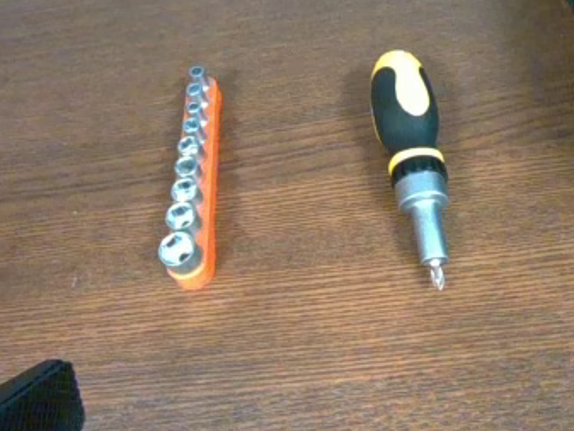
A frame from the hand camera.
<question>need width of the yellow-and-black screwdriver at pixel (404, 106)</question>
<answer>2.2 centimeters</answer>
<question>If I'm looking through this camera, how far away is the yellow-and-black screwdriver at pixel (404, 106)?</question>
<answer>24.7 centimeters</answer>
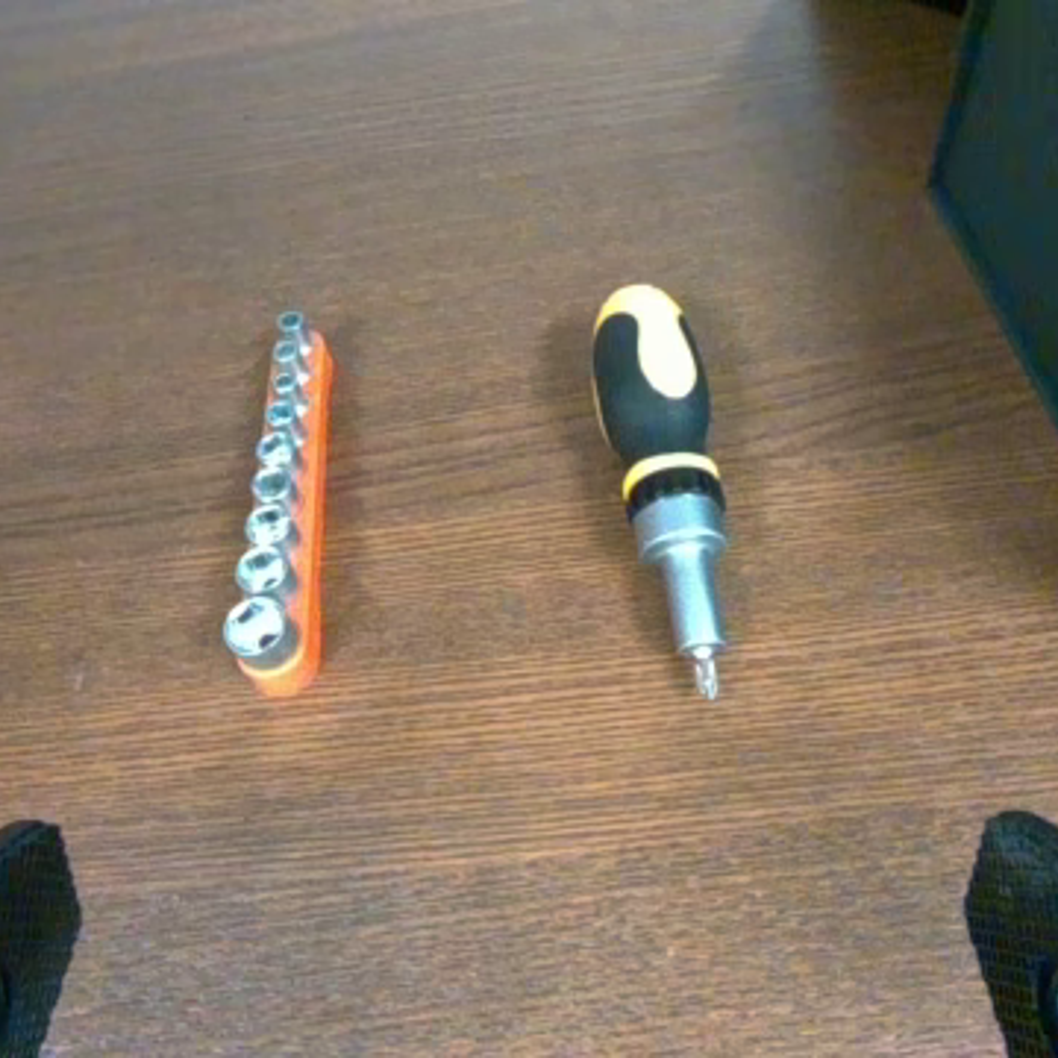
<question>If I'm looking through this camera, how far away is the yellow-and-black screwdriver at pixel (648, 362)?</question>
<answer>24.9 centimeters</answer>
